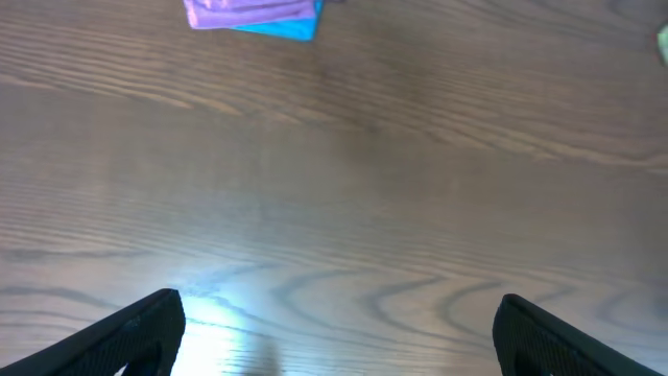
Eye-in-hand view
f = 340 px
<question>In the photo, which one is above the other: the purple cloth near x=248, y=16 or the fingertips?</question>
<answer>the purple cloth near x=248, y=16</answer>
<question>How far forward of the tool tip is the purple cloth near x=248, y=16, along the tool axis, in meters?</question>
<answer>0.380</answer>
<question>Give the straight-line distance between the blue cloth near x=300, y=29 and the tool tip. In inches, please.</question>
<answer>16.4</answer>
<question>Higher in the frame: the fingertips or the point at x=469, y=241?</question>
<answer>the point at x=469, y=241</answer>
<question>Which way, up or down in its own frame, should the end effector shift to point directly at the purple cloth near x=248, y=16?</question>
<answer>up</answer>
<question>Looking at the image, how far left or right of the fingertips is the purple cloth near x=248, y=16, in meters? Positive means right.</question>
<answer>-0.105</answer>
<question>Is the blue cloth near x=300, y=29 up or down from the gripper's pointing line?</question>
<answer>up</answer>
